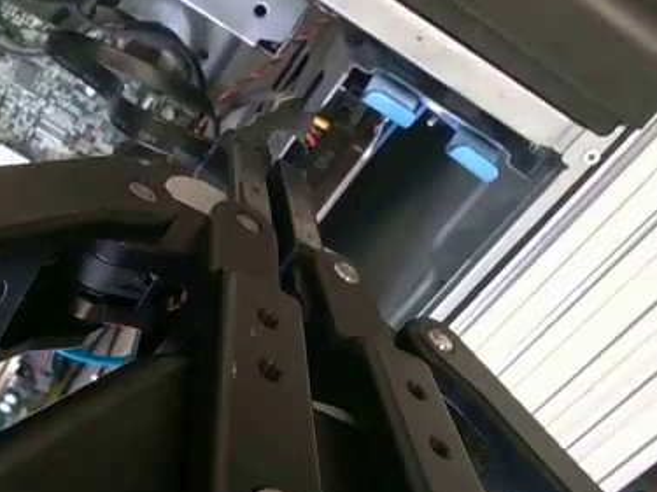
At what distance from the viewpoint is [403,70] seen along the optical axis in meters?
0.21

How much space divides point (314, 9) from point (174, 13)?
4.53 inches

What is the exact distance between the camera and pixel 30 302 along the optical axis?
0.333ft

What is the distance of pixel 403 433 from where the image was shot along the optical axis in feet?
0.29

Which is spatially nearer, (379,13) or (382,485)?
(382,485)

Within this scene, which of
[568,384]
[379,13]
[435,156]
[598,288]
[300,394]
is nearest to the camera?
[300,394]

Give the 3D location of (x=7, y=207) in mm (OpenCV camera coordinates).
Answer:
(-43, -5, 88)

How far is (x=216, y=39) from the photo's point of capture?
34.0 cm

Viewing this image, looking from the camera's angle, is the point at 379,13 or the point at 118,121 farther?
the point at 118,121

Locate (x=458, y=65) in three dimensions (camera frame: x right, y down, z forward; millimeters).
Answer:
(35, -49, 192)

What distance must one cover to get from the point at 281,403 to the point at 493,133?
0.505 ft

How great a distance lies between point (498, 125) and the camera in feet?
0.70

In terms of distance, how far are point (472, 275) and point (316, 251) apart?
4.21 inches

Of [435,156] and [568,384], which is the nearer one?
[435,156]

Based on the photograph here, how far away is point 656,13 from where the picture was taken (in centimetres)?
19.3

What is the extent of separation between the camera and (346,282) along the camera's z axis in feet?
0.42

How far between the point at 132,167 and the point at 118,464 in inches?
2.39

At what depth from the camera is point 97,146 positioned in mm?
353

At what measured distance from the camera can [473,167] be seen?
0.710 ft

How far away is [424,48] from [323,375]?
11.0 cm

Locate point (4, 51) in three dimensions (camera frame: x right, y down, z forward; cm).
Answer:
(-16.1, -9.7, 32.3)

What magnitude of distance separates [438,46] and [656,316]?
0.31 meters

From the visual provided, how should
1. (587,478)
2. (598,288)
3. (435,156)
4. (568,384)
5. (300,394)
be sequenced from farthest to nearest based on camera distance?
1. (568,384)
2. (598,288)
3. (435,156)
4. (587,478)
5. (300,394)
